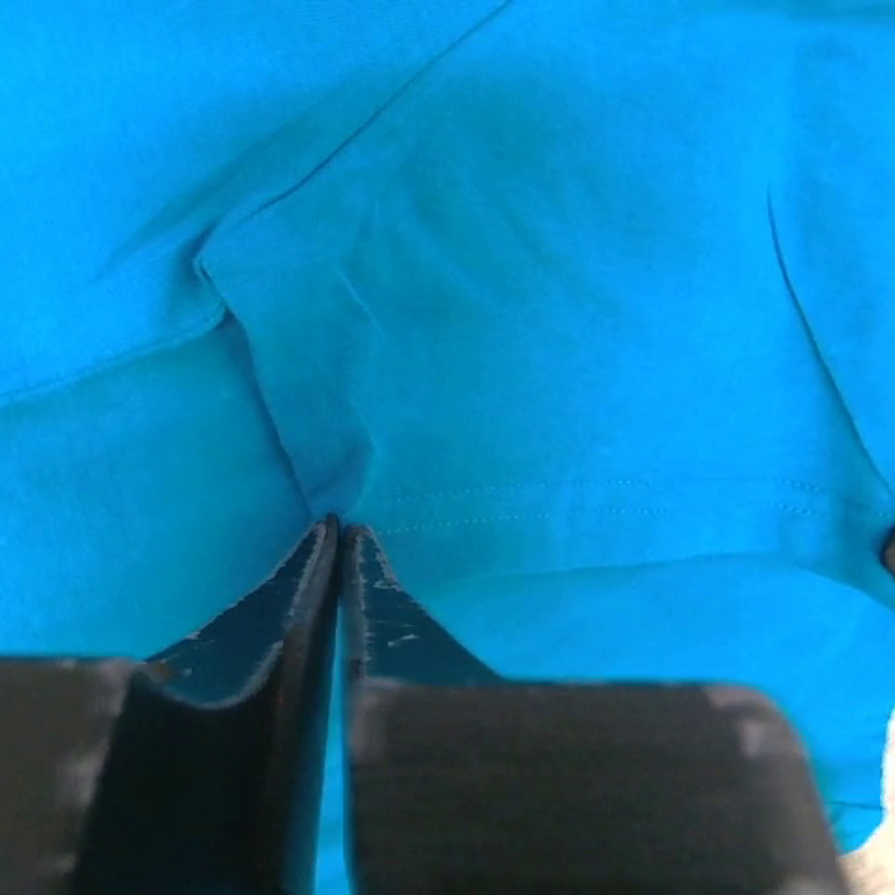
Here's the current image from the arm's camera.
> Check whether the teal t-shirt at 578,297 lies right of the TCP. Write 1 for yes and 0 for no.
1
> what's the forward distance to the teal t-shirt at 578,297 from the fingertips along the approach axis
Around 0.044 metres forward.
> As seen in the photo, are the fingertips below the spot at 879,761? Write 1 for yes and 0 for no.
0.
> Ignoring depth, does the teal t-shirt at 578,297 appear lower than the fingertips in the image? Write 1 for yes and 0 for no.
0.
